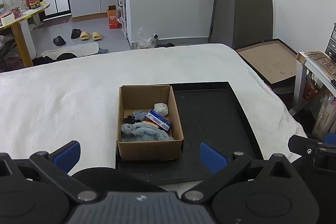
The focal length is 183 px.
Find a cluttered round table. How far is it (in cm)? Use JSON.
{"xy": [23, 17], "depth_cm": 81.8}
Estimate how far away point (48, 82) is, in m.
0.731
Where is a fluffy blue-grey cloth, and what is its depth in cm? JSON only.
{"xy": [143, 134], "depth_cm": 42.3}
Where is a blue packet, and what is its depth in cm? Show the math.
Position in the image: (159, 119)
Edges: (147, 112), (170, 127)
Span in the image = sqrt((170 - 147)**2 + (127 - 112)**2) = 27 px
Physical span ~ 7.4 cm
Depth = focal length * physical span / span in the image = 183 * 7.4 / 27 = 50.2 cm
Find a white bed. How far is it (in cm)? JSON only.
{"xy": [32, 107], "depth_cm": 62.2}
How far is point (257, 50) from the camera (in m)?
0.877
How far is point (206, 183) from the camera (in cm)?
6.6
